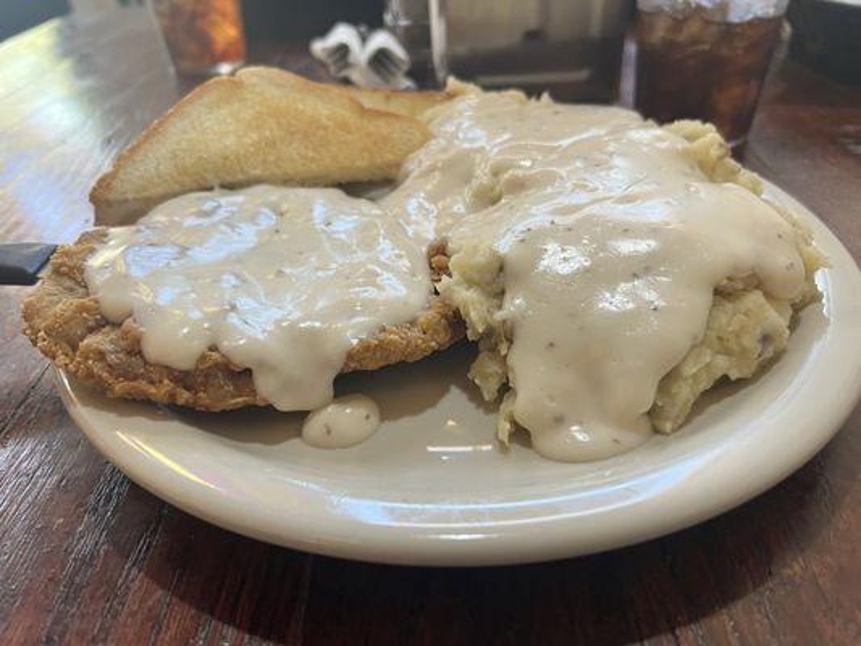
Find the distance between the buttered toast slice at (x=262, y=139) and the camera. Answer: 49.5 cm
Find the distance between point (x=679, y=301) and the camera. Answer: 36.3 cm
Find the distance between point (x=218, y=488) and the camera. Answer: 33.5 cm
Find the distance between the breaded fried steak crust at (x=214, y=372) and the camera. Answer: 36.9 cm
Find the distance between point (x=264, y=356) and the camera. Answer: 36.8 cm
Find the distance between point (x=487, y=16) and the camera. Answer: 66.0 cm
